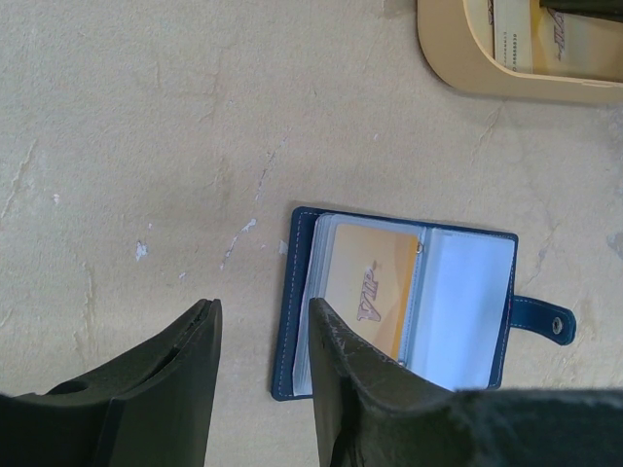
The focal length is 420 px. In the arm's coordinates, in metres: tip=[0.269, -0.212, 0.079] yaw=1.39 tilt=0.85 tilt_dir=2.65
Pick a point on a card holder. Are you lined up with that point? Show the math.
Card holder: at (532, 315)
Where the gripper would land if it went straight down: (225, 282)
Gap right in the picture ~ 0.195 m
Gap up in the picture ~ -0.027 m
Picture right, in the arm's axes = (cos(yaw), sin(yaw)) = (cos(1.39), sin(1.39)) = (0.180, 0.984)
Picture up, in the arm's axes = (-sin(yaw), cos(yaw)) = (-0.984, 0.180)
Move = gap right * picture right + gap up * picture up = 0.195 * (0.180, 0.984) + (-0.027) * (-0.984, 0.180) = (0.062, 0.187) m
New position = tip + move = (0.269, -0.212) + (0.062, 0.187) = (0.331, -0.025) m
Length of the move = sqrt(0.062**2 + 0.187**2) = 0.197 m
Lined up (within 0.02 m)? 0.197 >= 0.02, so no
